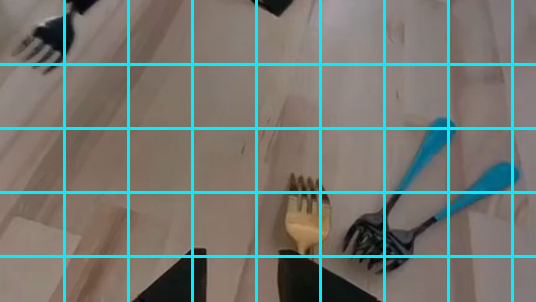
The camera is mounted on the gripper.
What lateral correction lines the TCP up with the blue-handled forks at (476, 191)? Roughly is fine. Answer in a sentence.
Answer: The sideways correction needed to align the end effector with the blue-handled forks at (476, 191) is 18 cm to the right.
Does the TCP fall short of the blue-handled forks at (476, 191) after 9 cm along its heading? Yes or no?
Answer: Yes.
